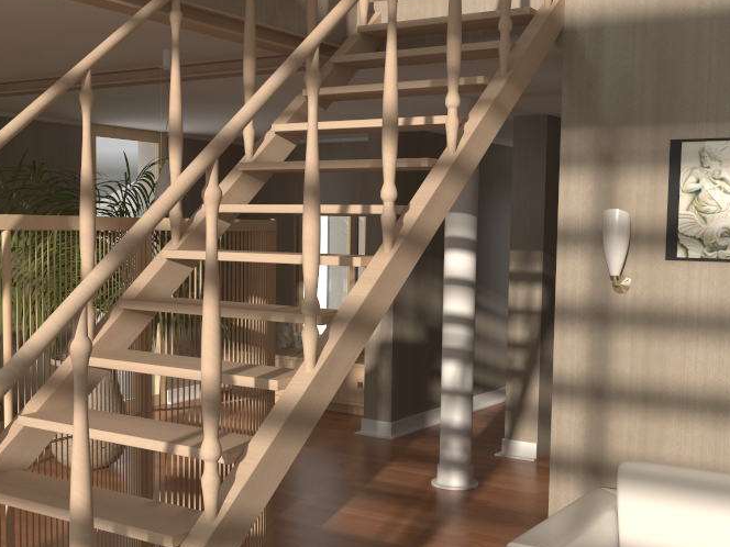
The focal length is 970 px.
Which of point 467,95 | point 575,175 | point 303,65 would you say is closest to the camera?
point 575,175

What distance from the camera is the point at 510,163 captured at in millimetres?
9062

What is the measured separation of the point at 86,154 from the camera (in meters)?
3.27

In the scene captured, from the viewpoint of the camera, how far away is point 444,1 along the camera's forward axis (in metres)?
4.54

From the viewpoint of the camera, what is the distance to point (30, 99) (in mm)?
6372

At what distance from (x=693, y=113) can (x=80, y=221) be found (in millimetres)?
2417

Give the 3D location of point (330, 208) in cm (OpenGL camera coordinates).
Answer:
(-12, 23, -339)

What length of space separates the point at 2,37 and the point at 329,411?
467cm

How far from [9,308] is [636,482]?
2338 millimetres

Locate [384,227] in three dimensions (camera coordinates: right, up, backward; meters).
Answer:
(0.06, 0.15, -3.13)

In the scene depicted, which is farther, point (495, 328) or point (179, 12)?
point (495, 328)

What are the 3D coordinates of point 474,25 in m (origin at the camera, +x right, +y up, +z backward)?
(0.48, 1.10, -4.35)

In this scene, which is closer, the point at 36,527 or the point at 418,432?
the point at 36,527

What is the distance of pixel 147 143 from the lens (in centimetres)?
843

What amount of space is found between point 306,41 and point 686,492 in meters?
2.14

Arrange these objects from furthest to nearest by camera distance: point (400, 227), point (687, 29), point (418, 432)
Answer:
point (418, 432) > point (687, 29) > point (400, 227)

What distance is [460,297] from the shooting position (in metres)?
5.97

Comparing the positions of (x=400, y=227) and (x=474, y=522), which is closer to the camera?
(x=400, y=227)

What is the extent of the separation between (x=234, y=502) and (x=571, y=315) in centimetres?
218

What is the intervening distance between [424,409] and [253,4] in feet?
15.1

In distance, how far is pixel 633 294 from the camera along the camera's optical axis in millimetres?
4099

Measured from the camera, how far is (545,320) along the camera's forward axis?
682 cm

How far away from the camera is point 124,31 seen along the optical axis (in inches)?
133
